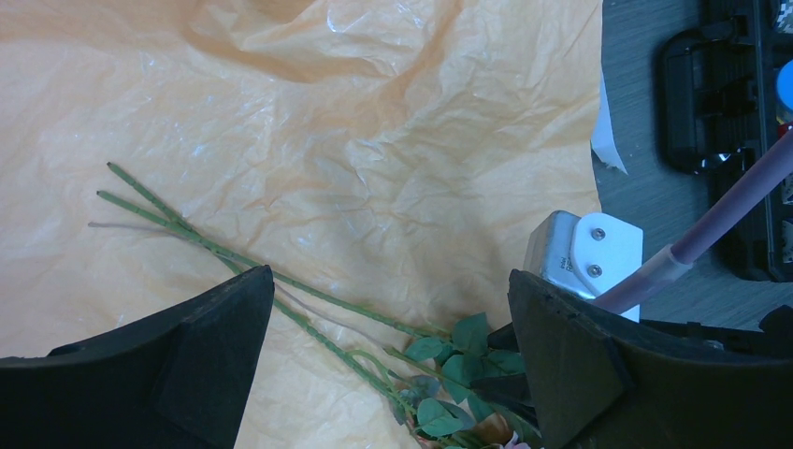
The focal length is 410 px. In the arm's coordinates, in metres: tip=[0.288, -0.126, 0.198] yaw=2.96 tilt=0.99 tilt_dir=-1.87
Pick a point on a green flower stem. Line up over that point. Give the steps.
Green flower stem: at (222, 252)
Going straight down, the gripper lands at: (352, 271)
Error right in the picture ≈ -0.100 m
Error up in the picture ≈ 0.014 m
Picture right, in the arm's axes = (cos(yaw), sin(yaw)) = (cos(2.96), sin(2.96)) = (-0.984, 0.181)
Picture up, in the arm's axes = (-sin(yaw), cos(yaw)) = (-0.181, -0.984)
Move = error right × picture right + error up × picture up = -0.100 × (-0.984, 0.181) + 0.014 × (-0.181, -0.984) = (0.096, -0.032) m
Target = tip + move = (0.288, -0.126) + (0.096, -0.032) = (0.384, -0.158) m
Length of the move = √(0.096² + (-0.032)²) = 0.101 m
Lined up already (within 0.02 m)? 0.101 ≥ 0.02, so no
